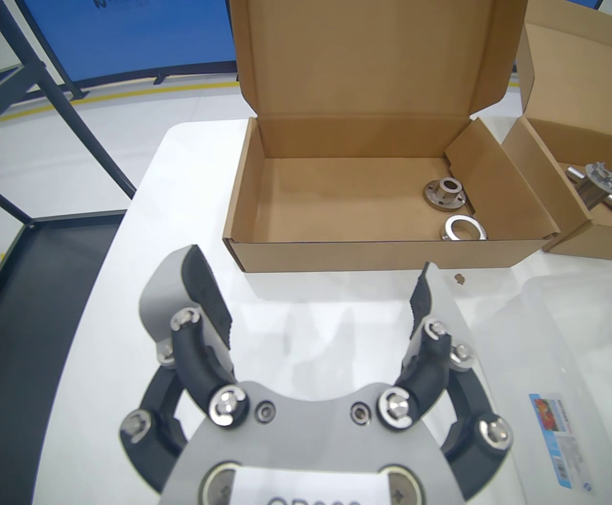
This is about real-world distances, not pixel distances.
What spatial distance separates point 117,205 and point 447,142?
59.55 inches

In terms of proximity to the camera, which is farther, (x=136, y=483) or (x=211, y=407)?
(x=136, y=483)

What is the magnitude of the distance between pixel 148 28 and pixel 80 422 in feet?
7.997

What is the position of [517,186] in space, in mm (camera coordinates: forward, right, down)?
(238, 237, -74)

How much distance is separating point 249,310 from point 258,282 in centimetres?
3.3

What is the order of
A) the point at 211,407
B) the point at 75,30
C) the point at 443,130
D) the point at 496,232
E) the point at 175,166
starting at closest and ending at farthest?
the point at 211,407
the point at 496,232
the point at 443,130
the point at 175,166
the point at 75,30

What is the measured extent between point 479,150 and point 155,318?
1.262 ft

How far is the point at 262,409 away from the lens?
0.062m

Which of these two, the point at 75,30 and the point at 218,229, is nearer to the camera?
the point at 218,229

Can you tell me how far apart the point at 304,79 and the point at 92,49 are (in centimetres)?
252.2

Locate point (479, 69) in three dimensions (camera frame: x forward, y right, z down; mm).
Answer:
(266, 225, -234)

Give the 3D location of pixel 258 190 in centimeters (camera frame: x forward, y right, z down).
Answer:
(32.0, -6.1, -8.9)

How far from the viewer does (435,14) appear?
0.231m

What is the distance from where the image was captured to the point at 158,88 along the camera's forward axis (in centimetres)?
196.0

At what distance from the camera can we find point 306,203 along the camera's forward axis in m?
0.313

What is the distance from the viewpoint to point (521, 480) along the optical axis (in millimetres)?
151

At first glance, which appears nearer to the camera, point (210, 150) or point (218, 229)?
point (218, 229)

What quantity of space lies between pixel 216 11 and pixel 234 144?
195.4cm

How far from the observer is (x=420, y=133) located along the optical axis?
32.8 cm

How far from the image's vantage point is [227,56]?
1771 mm

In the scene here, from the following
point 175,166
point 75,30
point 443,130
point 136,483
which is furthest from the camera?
point 75,30

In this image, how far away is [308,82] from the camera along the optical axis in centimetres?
28.7

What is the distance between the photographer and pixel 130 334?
0.228 meters
